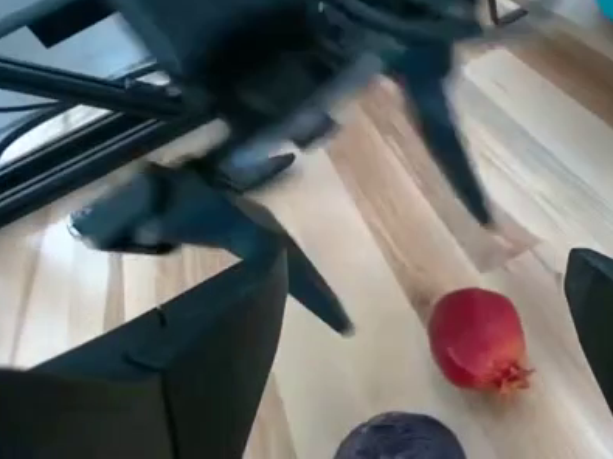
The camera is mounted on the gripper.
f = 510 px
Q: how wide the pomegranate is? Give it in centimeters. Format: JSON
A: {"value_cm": 4.2}
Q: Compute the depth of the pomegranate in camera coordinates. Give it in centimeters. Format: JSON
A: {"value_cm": 22.0}
